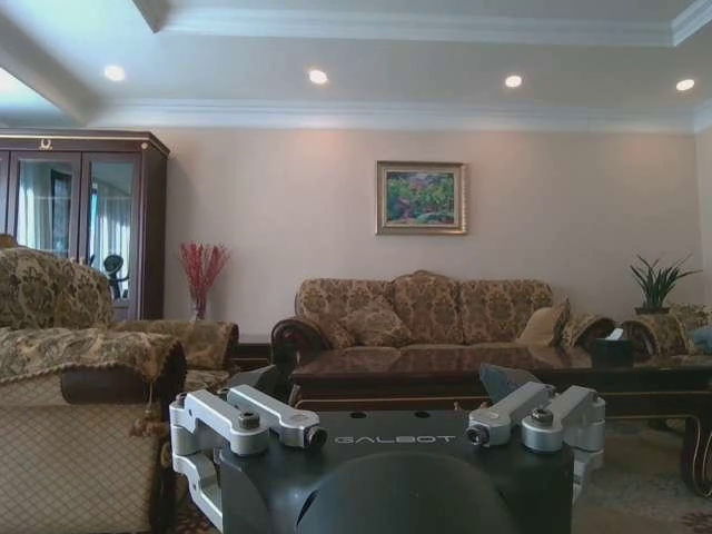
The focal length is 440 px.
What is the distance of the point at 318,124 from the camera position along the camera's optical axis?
12.442 ft

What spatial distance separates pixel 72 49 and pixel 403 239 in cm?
276.2

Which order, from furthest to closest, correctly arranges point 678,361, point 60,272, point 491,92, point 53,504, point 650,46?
point 491,92
point 650,46
point 678,361
point 60,272
point 53,504

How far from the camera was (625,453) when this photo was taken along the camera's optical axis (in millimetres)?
2148

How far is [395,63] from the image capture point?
125.36 inches

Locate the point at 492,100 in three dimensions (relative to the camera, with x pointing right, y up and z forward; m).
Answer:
(1.169, 1.495, 3.780)

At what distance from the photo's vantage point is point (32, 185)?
3.25m

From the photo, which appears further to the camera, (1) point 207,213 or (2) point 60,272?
(1) point 207,213

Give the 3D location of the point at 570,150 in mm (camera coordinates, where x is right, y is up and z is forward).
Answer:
(1908, 1098, 3906)

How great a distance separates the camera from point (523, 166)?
387.1cm

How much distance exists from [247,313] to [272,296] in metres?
0.24

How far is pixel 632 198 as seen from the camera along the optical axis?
3904mm

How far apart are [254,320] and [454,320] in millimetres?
1626

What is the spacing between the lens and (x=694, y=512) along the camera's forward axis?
5.115ft

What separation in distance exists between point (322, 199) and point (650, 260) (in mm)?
2955

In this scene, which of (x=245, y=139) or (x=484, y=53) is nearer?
(x=484, y=53)

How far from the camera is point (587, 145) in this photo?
3.92 metres

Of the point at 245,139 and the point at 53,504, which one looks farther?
the point at 245,139

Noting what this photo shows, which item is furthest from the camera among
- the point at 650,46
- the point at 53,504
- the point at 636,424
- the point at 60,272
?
the point at 650,46

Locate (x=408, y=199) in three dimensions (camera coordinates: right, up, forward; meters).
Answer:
(0.443, 0.632, 3.780)

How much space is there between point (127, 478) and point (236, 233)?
8.383 feet

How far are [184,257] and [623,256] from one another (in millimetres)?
3737

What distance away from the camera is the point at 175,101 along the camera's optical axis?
3.70 meters
